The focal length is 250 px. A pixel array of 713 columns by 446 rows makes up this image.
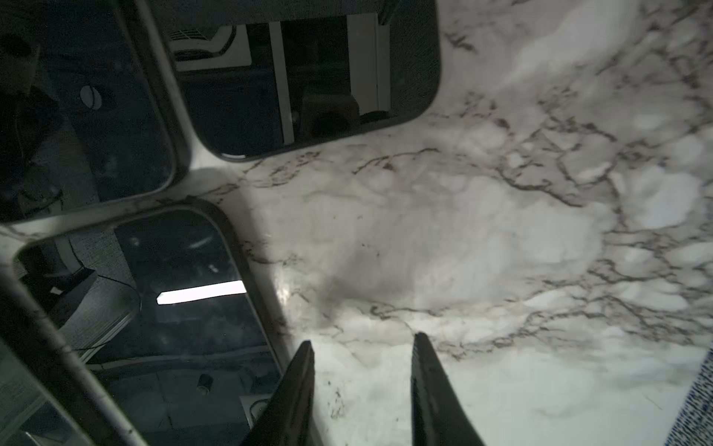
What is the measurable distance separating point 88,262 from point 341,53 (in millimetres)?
112

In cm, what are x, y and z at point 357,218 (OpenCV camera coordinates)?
(0.4, 0.2, 9.1)

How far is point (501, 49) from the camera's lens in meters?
0.076

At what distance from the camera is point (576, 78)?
8.0 cm

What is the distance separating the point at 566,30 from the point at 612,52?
0.056 ft

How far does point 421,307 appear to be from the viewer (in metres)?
0.104

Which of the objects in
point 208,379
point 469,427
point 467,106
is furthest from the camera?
point 208,379

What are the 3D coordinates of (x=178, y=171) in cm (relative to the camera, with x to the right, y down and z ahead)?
(-5.3, -1.2, 7.8)

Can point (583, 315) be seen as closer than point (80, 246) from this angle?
No

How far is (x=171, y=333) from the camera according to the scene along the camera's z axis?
0.100 m

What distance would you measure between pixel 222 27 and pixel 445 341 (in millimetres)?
133

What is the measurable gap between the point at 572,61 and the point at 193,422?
0.643 feet

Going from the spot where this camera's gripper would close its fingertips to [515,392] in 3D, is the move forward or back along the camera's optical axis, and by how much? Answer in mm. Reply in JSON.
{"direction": "forward", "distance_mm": 28}

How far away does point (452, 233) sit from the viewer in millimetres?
94

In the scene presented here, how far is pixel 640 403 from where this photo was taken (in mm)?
129

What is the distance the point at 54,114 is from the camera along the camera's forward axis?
0.070 meters

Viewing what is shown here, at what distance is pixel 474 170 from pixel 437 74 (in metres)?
0.034

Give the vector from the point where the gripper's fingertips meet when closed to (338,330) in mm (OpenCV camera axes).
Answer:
(-2, -4, 12)

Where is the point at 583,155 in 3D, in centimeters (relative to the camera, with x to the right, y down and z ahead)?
(8.4, -1.9, 8.8)

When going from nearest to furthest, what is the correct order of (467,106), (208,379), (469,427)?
(469,427), (467,106), (208,379)

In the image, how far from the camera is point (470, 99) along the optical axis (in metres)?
0.080

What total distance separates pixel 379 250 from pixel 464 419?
0.168 feet

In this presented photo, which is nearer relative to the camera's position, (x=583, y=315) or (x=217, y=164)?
(x=217, y=164)

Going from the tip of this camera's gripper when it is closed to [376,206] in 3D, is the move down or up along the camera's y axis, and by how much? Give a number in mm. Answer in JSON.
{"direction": "up", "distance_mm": 53}

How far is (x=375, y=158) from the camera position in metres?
0.085

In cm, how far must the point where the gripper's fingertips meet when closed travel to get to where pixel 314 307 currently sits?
2.1

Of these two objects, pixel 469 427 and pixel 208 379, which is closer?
pixel 469 427
